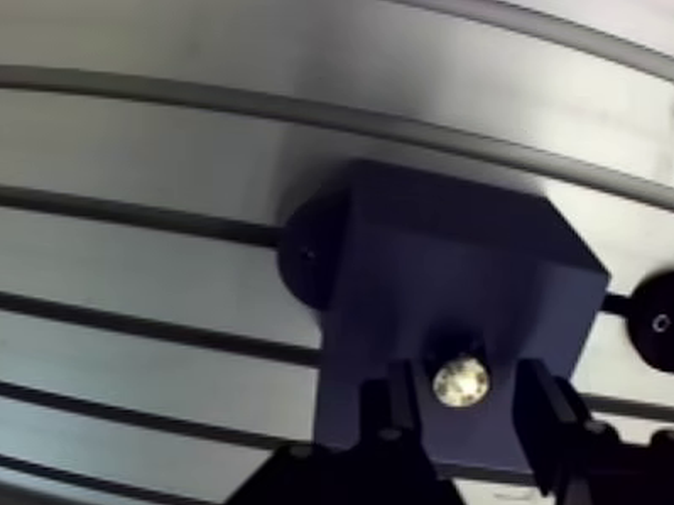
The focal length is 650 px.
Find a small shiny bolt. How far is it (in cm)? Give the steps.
Pixel: (460, 385)
Endpoints: (437, 394), (487, 370)
Size in the image = √((487 - 437)² + (394 - 370)²) = 55 px
Actual size ≈ 1.6 cm
Distance = focal length × actual size / size in the image = 650 × 1.6 / 55 = 18.9 cm
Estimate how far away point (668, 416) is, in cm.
29.0
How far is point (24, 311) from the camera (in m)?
0.26
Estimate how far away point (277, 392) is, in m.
0.28
